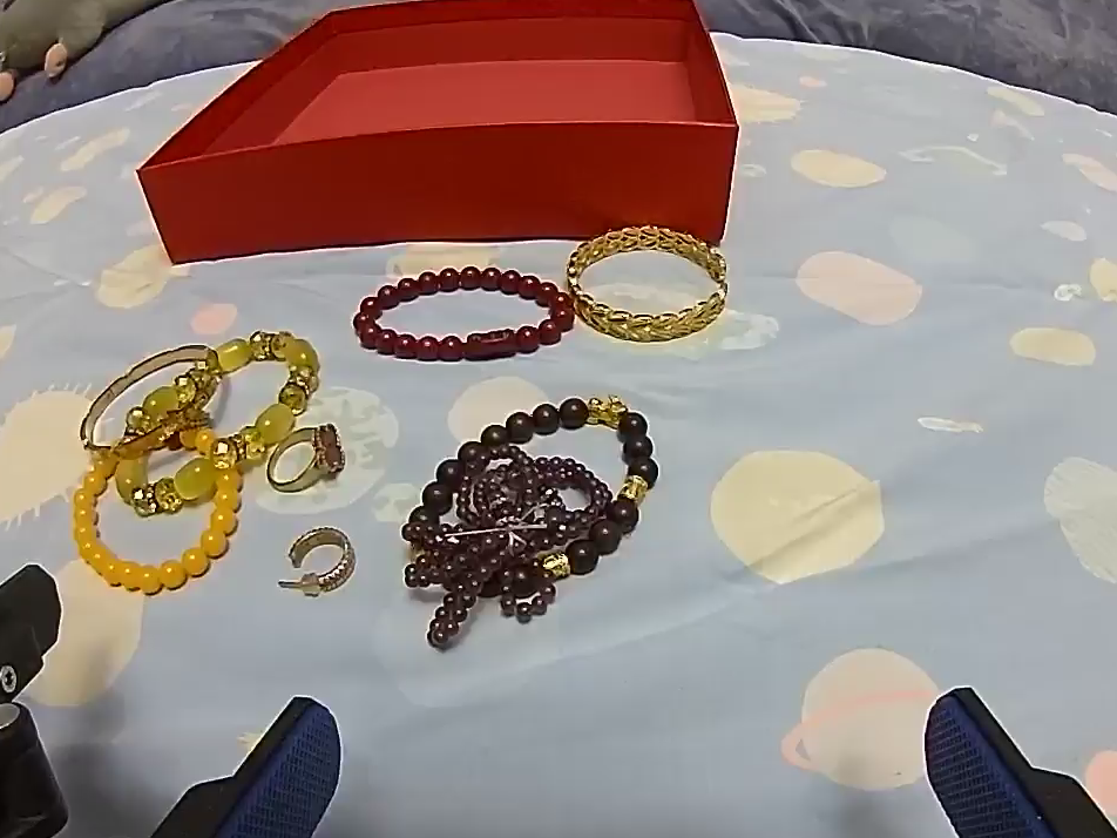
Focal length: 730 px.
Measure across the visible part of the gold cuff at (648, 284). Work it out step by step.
Actual size ≈ 5.7 cm
Edge pixels: (567, 284), (726, 284)
Apparent size = 726 - 567 = 159 px
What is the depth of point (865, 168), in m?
0.323
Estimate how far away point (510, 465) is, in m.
0.187
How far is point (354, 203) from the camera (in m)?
0.246
